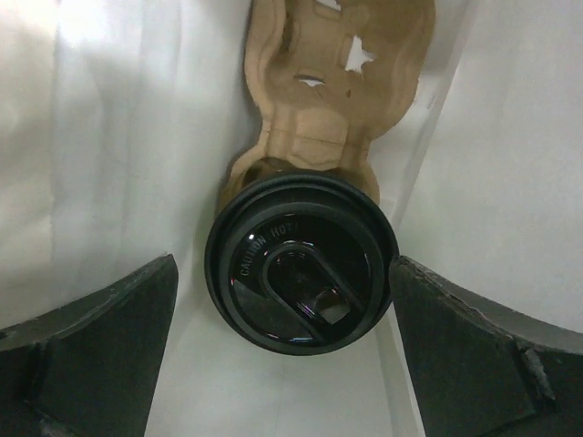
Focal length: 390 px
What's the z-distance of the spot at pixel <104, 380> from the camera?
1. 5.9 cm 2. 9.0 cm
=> 2
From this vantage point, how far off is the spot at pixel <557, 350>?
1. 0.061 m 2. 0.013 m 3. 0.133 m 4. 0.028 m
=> 1
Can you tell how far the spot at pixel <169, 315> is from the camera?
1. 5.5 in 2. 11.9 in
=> 1
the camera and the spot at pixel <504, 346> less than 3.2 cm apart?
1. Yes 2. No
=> 2
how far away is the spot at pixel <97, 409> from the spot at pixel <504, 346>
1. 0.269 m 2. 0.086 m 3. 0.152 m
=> 2
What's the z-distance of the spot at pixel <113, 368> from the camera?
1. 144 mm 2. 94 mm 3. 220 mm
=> 2
